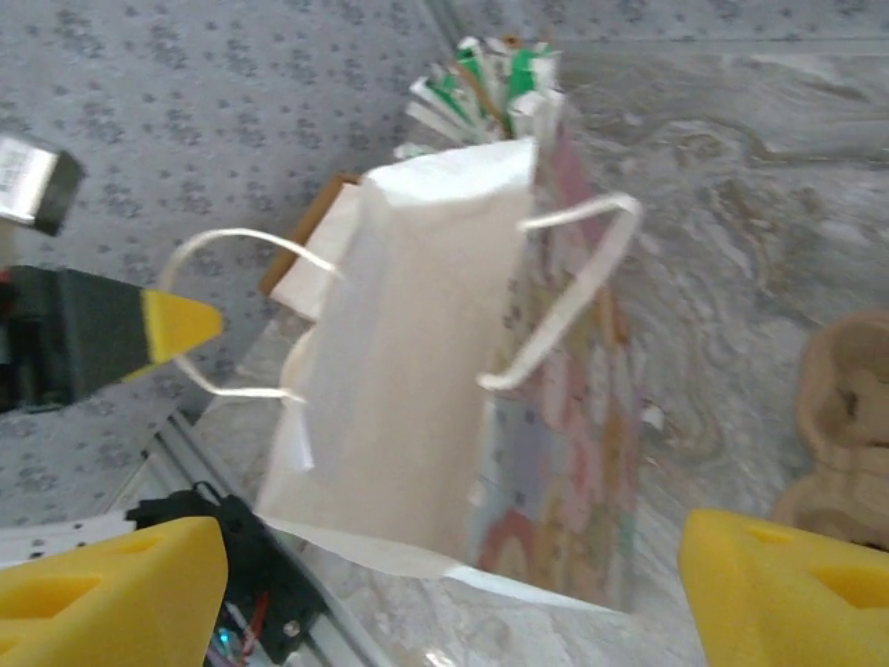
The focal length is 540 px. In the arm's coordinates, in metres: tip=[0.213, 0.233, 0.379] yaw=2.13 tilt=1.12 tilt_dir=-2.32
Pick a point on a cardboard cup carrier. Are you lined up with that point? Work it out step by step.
Cardboard cup carrier: at (848, 418)
Going straight down, the gripper lands at: (711, 660)
Gap right in the picture: about 0.124 m
Gap up in the picture: about 0.129 m
Picture right, in the arm's axes = (cos(yaw), sin(yaw)) = (cos(2.13), sin(2.13)) = (-0.531, 0.848)
Picture up, in the arm's axes = (-sin(yaw), cos(yaw)) = (-0.848, -0.531)
Move = gap right * picture right + gap up * picture up = 0.124 * (-0.531, 0.848) + 0.129 * (-0.848, -0.531) = (-0.175, 0.037) m
New position = tip + move = (0.213, 0.233) + (-0.175, 0.037) = (0.038, 0.270) m
Distance to move = sqrt((-0.175)^2 + 0.037^2) = 0.179 m
Lined up (within 0.02 m)? 0.179 >= 0.02, so no
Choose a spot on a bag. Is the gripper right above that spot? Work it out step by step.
Bag: at (418, 391)
Going straight down, the gripper lands at: (711, 660)
Gap right in the picture: about -0.125 m
Gap up in the picture: about 0.155 m
Picture right, in the arm's axes = (cos(yaw), sin(yaw)) = (cos(2.13), sin(2.13)) = (-0.531, 0.848)
Picture up, in the arm's axes = (-sin(yaw), cos(yaw)) = (-0.848, -0.531)
Move = gap right * picture right + gap up * picture up = -0.125 * (-0.531, 0.848) + 0.155 * (-0.848, -0.531) = (-0.065, -0.188) m
New position = tip + move = (0.213, 0.233) + (-0.065, -0.188) = (0.148, 0.045) m
Distance to move = sqrt((-0.065)^2 + (-0.188)^2) = 0.199 m
Lined up (within 0.02 m)? 0.199 >= 0.02, so no
